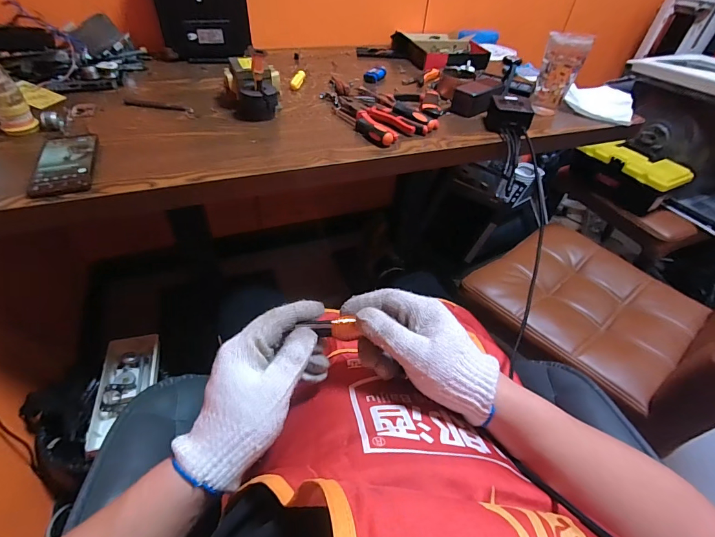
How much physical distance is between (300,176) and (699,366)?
1065mm

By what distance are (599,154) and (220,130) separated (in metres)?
1.07

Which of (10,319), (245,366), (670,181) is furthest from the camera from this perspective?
(670,181)

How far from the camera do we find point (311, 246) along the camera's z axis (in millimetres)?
1247

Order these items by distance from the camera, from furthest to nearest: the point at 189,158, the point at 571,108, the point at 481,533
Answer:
the point at 571,108 > the point at 189,158 > the point at 481,533

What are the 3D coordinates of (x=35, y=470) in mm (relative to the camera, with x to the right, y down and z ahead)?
(-646, 405, 734)

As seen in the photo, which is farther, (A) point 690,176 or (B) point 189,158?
(A) point 690,176

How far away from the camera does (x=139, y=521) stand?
0.26 m

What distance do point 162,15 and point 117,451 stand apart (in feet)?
2.85

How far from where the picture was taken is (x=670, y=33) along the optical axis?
1290 mm

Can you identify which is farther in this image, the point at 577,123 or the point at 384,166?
the point at 384,166

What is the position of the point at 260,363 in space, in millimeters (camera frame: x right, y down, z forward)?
(-83, 82, 313)

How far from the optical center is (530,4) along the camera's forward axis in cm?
137.3

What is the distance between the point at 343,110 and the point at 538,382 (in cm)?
60.9

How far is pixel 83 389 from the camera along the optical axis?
0.77m

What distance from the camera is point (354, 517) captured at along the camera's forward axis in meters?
0.18

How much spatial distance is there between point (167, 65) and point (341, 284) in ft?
2.54

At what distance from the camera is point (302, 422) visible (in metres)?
0.34

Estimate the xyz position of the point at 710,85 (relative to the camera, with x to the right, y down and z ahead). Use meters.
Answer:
(0.862, -0.447, 0.893)

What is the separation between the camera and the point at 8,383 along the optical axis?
689mm

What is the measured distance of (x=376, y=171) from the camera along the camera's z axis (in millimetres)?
1179

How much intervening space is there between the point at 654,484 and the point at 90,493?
533 millimetres
